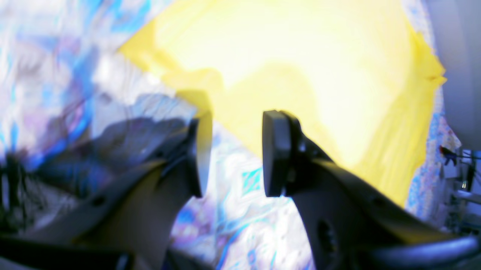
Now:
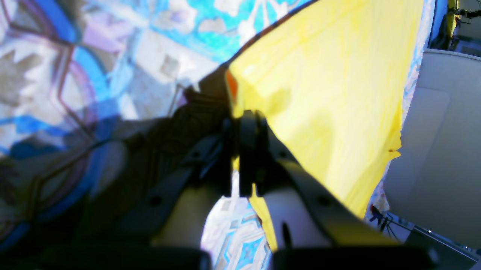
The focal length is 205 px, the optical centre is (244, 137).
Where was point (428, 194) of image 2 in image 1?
out of view
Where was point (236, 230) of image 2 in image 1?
[222, 159]
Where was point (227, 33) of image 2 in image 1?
[138, 17]
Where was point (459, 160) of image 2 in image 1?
out of view
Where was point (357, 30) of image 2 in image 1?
out of view
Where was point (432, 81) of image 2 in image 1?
out of view
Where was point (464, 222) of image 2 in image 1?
out of view
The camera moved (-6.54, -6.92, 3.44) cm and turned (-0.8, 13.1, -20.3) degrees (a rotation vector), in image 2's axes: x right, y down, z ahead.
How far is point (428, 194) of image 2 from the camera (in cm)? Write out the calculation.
Same point in image 1: out of view, so can't triangulate
Estimated depth: about 82.8 cm
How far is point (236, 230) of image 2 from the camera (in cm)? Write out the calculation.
Same point in image 1: (222, 159)
Lens distortion: small
Without the rotation = (222, 159) rotated by (0.8, -13.1, 20.3) degrees = (167, 139)
Disparity in y = 139 - 230 = -91 px
Pixels from centre = 139 - 137 = 2 px
Depth = (focal length * move down - pixels from centre * move ahead) / disparity = (205 * (-6.92) - 2 * 3.44) / (-91) = (-1418.6 - 6.88) / (-91) = -1425.48 / (-91) = 15.7 cm
